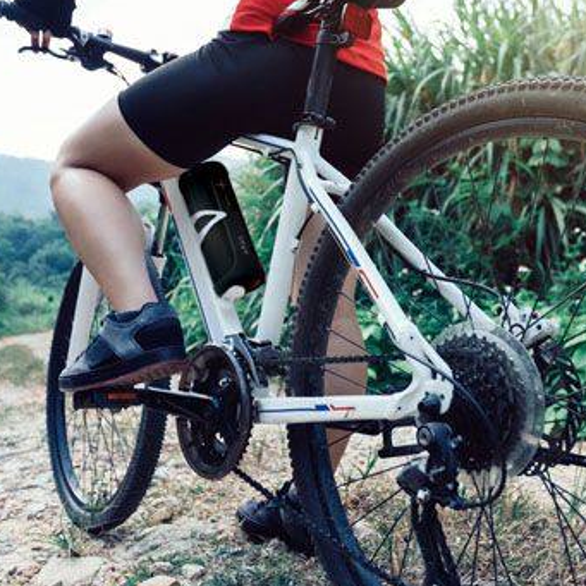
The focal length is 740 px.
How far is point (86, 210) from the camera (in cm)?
112.6
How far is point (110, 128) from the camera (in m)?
1.070
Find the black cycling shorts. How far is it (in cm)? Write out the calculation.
Position in the image: (250, 102)
Edges: (119, 98), (384, 105)
Apparent span = √((384 - 119)² + (105 - 98)²) = 265 px
True span ≈ 36.8 cm
Distance = focal length × true span / apparent span = 740 × 36.8 / 265 = 102.8 cm
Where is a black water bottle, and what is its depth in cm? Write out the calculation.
Position in the image: (220, 227)
Edges: (198, 165), (246, 291)
Apparent span = √((246 - 198)² + (291 - 165)²) = 135 px
True span ≈ 21.9 cm
Distance = focal length × true span / apparent span = 740 × 21.9 / 135 = 120.0 cm
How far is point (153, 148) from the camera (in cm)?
105.8
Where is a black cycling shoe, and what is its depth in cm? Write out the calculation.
Position in the image: (129, 351)
Edges: (59, 385), (181, 327)
Apparent span = √((181 - 59)² + (385 - 327)²) = 135 px
True span ≈ 19.6 cm
Distance = focal length × true span / apparent span = 740 × 19.6 / 135 = 107.4 cm
